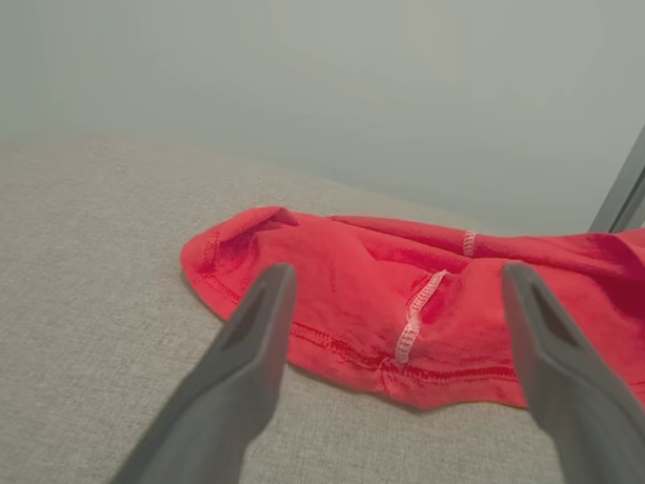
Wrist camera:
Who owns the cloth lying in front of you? I can't tell from the photo who owns it.
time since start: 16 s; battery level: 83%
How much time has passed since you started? 16 seconds
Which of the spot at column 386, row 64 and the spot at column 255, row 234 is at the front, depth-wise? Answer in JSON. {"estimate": "spot at column 255, row 234"}
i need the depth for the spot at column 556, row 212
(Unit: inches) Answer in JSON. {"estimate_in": 26.9}
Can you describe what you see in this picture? A crumpled red piece of fabric with stitched seams lies on a grey textured surface in front of a pale wall, with two grey gripper fingers in the foreground.
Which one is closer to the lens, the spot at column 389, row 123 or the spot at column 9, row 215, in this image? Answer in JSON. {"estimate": "spot at column 9, row 215"}
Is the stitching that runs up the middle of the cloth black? No, that stitching is white.
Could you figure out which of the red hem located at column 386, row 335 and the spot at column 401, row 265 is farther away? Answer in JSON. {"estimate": "spot at column 401, row 265"}
